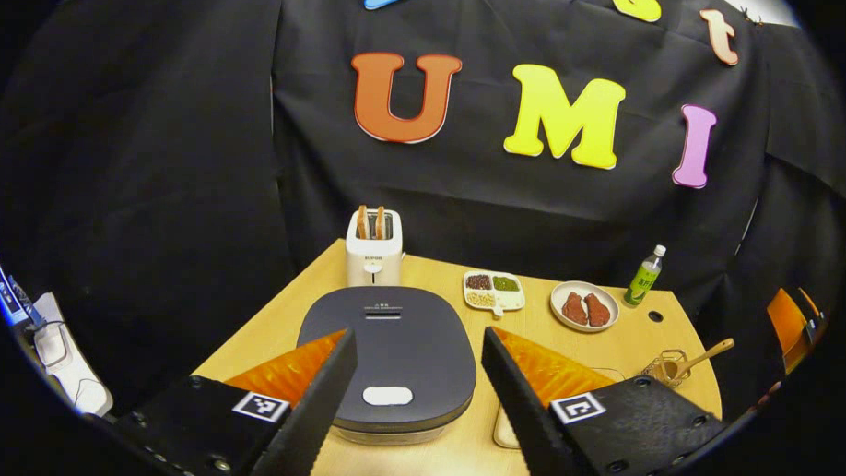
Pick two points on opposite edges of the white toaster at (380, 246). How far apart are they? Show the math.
True size ≈ 11.4 cm
Endpoints: (346, 246), (403, 246)
Size in the image = 403 - 346 = 57 px
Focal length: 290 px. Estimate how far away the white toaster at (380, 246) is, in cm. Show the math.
Distance from the camera = focal length × true size / size in the image = 290 × 11.4 / 57 = 58.0 cm
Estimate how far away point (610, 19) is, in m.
0.56
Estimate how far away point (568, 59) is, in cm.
64.4
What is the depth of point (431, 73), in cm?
73.5
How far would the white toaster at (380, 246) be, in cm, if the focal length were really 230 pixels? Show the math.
Distance from the camera = focal length × true size / size in the image = 230 × 11.4 / 57 = 46.0 cm
